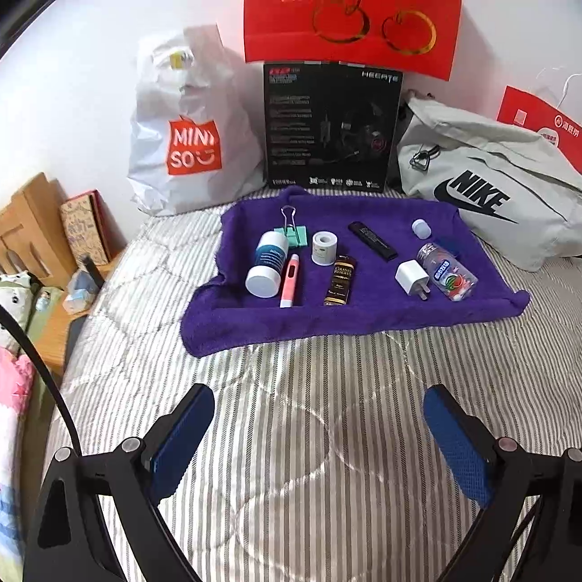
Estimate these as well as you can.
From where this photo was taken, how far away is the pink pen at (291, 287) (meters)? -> about 0.287 m
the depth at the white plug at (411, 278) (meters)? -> about 0.288 m
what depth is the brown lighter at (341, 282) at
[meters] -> about 0.300 m
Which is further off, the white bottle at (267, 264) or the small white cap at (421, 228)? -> the small white cap
